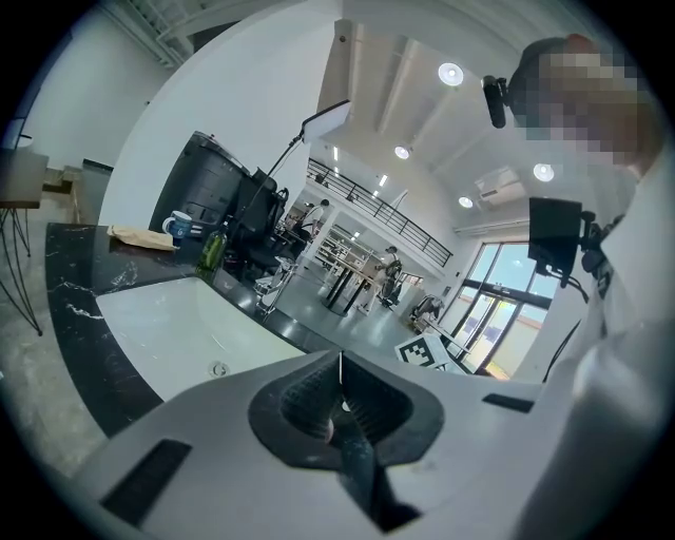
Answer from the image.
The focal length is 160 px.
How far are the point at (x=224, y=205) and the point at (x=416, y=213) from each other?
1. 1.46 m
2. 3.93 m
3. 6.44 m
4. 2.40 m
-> 3
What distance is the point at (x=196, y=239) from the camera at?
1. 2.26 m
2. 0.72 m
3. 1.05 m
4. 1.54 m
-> 3
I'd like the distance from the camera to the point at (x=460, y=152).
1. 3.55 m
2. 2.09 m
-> 1
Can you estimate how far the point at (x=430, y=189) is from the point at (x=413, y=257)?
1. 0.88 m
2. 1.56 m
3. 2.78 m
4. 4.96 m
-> 3
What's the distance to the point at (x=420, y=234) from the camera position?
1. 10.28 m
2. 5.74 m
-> 2
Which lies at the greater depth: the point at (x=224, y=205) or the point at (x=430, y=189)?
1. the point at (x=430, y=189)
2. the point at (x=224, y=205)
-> 1
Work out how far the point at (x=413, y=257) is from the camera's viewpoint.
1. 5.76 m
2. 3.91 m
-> 1
